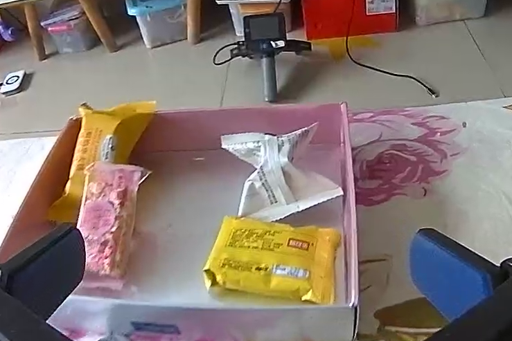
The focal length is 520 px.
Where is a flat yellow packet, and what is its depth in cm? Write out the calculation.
Pixel: (271, 261)
Edge pixels: (210, 252), (335, 268)
Apparent span = √((335 - 210)² + (268 - 252)²) = 126 px
Physical span ≈ 8.5 cm
Distance = focal length · physical span / apparent span = 520 · 8.5 / 126 = 35.1 cm
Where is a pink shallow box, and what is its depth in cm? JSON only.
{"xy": [347, 174], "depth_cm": 35.4}
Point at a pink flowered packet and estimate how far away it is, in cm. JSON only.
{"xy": [109, 229], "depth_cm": 35.2}
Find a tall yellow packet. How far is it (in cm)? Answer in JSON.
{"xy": [101, 164], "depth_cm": 39.2}
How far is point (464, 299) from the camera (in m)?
0.096
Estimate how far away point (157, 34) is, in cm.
129.5
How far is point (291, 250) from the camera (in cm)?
33.1
